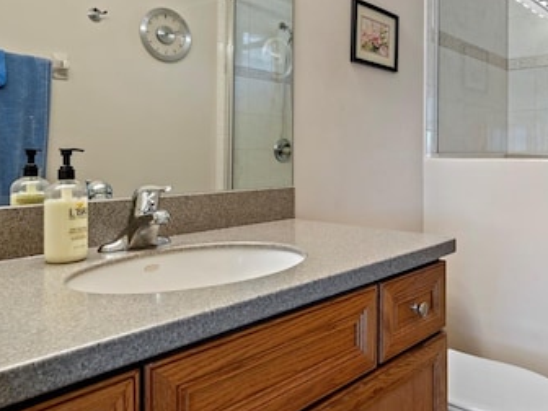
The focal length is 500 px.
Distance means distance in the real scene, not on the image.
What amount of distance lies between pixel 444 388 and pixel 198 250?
61cm

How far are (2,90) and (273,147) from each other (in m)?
0.66

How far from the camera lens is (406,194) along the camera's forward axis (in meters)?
1.96

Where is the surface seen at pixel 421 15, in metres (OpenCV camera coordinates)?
(0.61, -0.79, 1.94)

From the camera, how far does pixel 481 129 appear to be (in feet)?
7.00

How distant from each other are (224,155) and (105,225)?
36 centimetres

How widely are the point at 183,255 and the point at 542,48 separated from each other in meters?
1.92

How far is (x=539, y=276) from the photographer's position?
170 centimetres

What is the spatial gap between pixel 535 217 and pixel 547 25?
1.00 m

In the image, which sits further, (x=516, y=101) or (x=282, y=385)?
(x=516, y=101)

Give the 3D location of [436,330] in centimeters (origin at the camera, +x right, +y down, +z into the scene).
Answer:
(34, 26, 103)

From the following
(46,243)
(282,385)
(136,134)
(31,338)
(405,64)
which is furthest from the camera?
(405,64)

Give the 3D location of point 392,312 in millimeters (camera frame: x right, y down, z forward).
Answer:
(220, 196, 916)

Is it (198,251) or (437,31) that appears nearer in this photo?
(198,251)

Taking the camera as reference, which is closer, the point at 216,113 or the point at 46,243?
the point at 46,243

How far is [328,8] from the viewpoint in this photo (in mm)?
1563

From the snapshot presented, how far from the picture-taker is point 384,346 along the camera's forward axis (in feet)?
2.97

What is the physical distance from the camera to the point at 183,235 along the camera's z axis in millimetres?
1255

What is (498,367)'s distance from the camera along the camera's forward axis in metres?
1.52

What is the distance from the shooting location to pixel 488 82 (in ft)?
7.22

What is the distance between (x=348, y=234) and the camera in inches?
46.1

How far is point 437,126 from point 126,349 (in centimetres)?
177

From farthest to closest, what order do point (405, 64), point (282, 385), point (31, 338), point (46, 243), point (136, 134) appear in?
point (405, 64) > point (136, 134) > point (46, 243) > point (282, 385) > point (31, 338)
